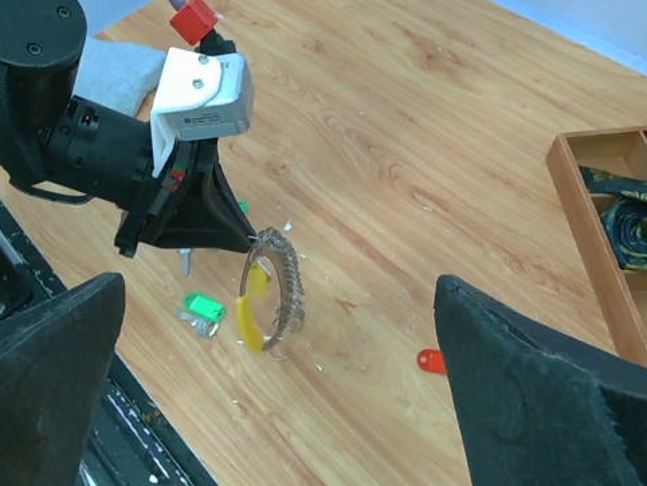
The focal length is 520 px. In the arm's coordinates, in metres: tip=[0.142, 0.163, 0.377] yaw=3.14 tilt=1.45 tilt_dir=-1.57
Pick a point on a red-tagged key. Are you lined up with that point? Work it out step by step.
Red-tagged key: at (430, 360)
Going straight down, the gripper lands at: (323, 471)
Error right in the image ≈ 0.105 m
Error up in the image ≈ 0.095 m
Image right, in the arm's axes = (cos(yaw), sin(yaw)) = (cos(3.14), sin(3.14)) = (-1.000, 0.002)
Image up, in the arm's axes = (-sin(yaw), cos(yaw)) = (-0.002, -1.000)
Move = error right × image right + error up × image up = 0.105 × (-1.000, 0.002) + 0.095 × (-0.002, -1.000) = (-0.105, -0.095) m
Target = tip + move = (0.142, 0.163) + (-0.105, -0.095) = (0.037, 0.068) m
Distance to move = √((-0.105)² + (-0.095)²) = 0.142 m
Lined up (within 0.02 m)? 0.142 ≥ 0.02, so no
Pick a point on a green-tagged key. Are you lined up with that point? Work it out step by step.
Green-tagged key: at (200, 304)
Going straight down, the gripper lands at: (323, 471)
Error right in the image ≈ -0.124 m
Error up in the image ≈ 0.162 m
Image right, in the arm's axes = (cos(yaw), sin(yaw)) = (cos(3.14), sin(3.14)) = (-1.000, 0.002)
Image up, in the arm's axes = (-sin(yaw), cos(yaw)) = (-0.002, -1.000)
Move = error right × image right + error up × image up = -0.124 × (-1.000, 0.002) + 0.162 × (-0.002, -1.000) = (0.124, -0.162) m
Target = tip + move = (0.142, 0.163) + (0.124, -0.162) = (0.266, 0.001) m
Distance to move = √(0.124² + (-0.162)²) = 0.204 m
Lined up (within 0.02 m)? 0.204 ≥ 0.02, so no
